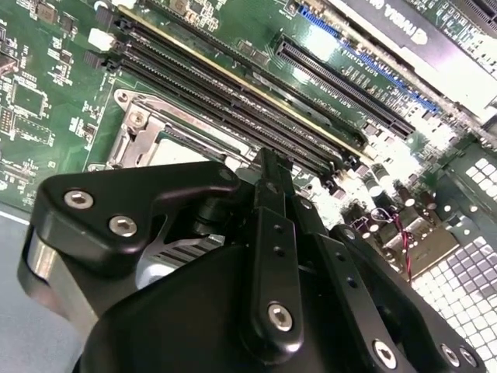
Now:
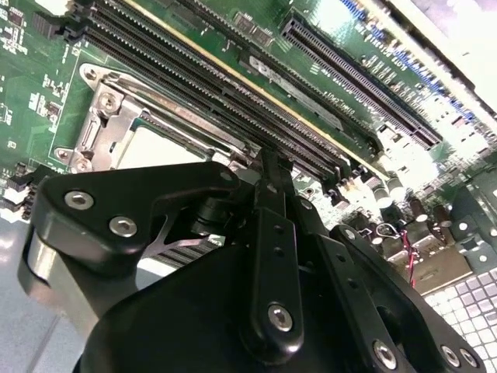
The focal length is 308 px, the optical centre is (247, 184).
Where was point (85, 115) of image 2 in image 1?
[116, 132]
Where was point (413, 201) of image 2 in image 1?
[401, 189]
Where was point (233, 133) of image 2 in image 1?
[241, 139]
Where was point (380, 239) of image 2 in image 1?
[376, 226]
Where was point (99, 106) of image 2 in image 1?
[129, 123]
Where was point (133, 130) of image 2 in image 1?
[157, 143]
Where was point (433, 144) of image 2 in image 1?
[408, 133]
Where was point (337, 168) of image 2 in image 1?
[331, 162]
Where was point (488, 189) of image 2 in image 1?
[462, 171]
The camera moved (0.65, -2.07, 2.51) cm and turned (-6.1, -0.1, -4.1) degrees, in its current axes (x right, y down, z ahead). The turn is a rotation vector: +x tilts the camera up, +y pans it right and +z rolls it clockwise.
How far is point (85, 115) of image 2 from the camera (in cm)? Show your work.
Match in image 1: (116, 132)
Lens distortion: small
Without the rotation = (116, 132) rotated by (6.1, 0.1, 4.1) degrees = (119, 88)
Shift in x = 119 - 85 = 34 px
Pixels from centre = 119 - 247 = -128 px
Depth = (focal length * move right - pixels from centre * move ahead) / shift = (308 * 0.65 - (-128) * 2.51) / 34 = (200.2 - (-321.28)) / 34 = 521.48 / 34 = 15.3 cm
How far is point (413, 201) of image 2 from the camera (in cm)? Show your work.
Match in image 1: (401, 189)
Lens distortion: small
Without the rotation = (401, 189) rotated by (6.1, 0.1, 4.1) degrees = (402, 167)
Shift in y = 167 - 201 = -34 px
Pixels from centre = 167 - 184 = -17 px
Depth = (focal length * move down - pixels from centre * move ahead) / shift = (308 * (-2.07) - (-17) * 2.51) / (-34) = (-637.56 - (-42.67)) / (-34) = -594.89 / (-34) = 17.5 cm
